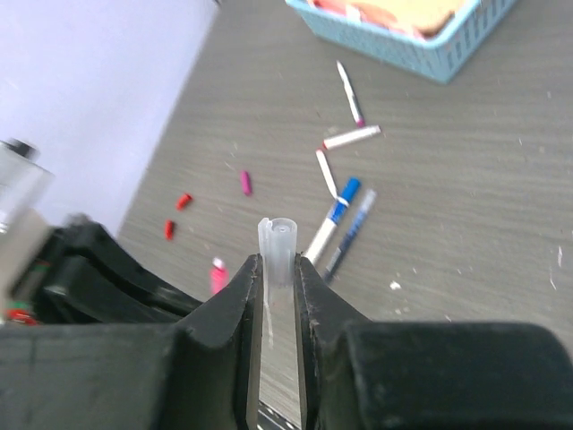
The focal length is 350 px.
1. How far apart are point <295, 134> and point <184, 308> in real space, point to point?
Approx. 0.387 meters
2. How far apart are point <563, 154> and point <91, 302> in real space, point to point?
Approx. 0.424 meters
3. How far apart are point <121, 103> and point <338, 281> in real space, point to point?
Approx. 0.615 meters
